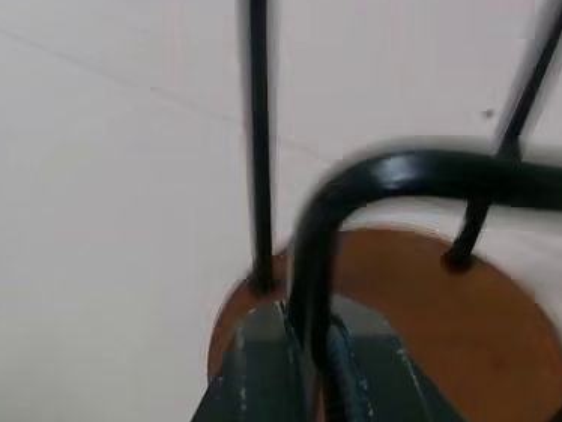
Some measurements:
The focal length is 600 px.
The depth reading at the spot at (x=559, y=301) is 19.2 cm.
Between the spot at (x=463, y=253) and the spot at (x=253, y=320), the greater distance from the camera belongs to the spot at (x=463, y=253).
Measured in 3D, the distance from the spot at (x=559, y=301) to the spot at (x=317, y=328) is 13.9 cm.
